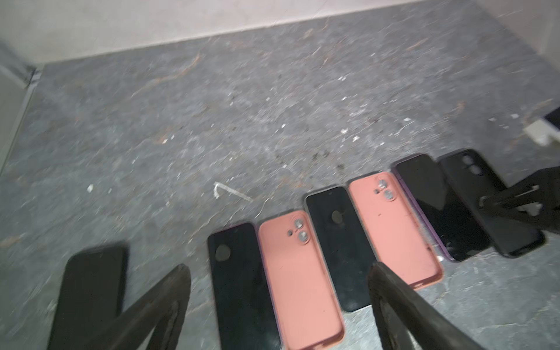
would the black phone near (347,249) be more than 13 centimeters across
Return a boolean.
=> False
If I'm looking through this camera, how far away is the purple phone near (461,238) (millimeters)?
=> About 281 millimeters.
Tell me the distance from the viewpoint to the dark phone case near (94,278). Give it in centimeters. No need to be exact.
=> About 25 centimeters.
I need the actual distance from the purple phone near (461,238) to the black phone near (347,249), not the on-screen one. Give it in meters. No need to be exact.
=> About 0.17 meters.
